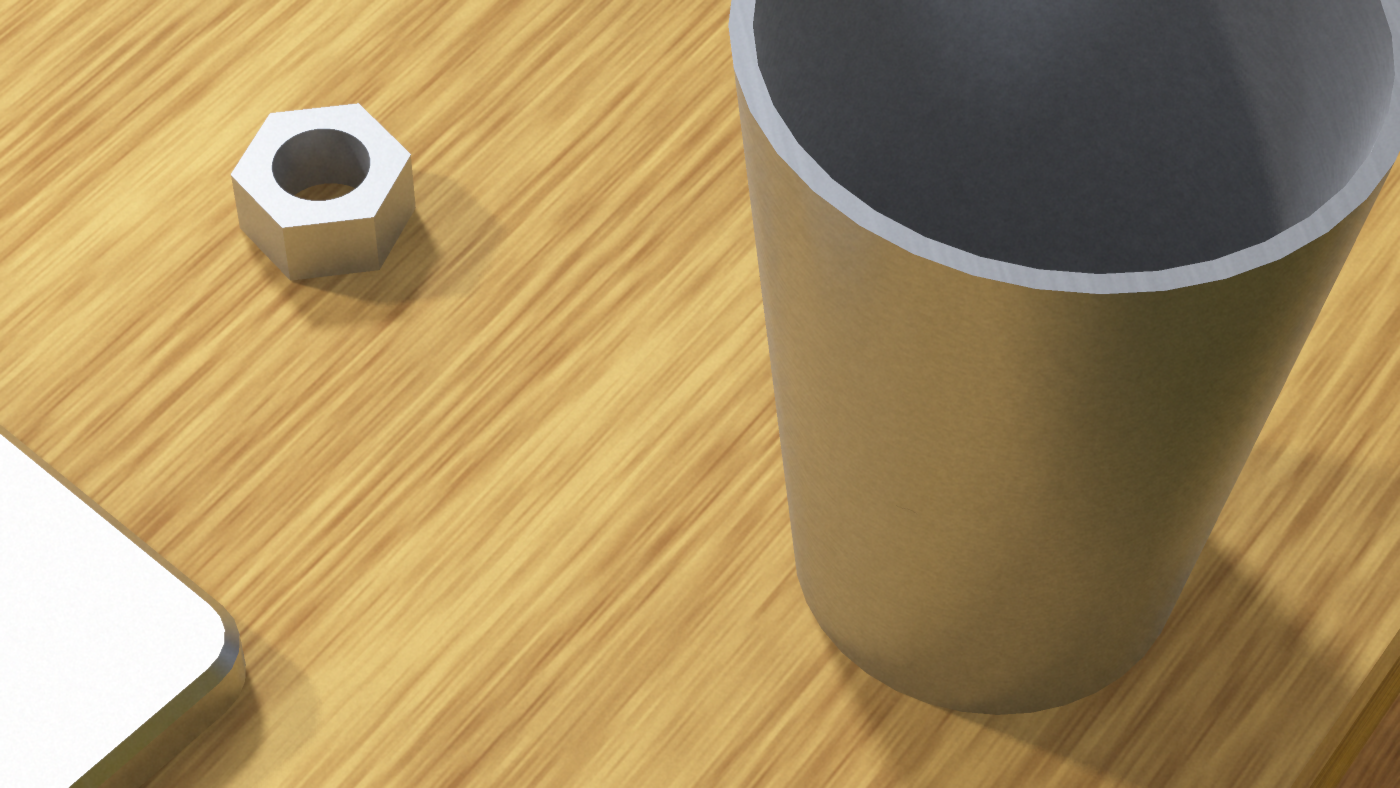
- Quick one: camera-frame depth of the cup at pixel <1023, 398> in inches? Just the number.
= 13.6
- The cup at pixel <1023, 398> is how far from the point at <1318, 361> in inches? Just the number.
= 5.2
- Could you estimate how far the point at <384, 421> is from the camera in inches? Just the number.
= 17.8
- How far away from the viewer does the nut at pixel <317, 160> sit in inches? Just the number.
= 18.8
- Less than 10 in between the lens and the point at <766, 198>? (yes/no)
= no
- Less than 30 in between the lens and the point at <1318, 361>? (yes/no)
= yes
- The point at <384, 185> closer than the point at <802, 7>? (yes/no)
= no
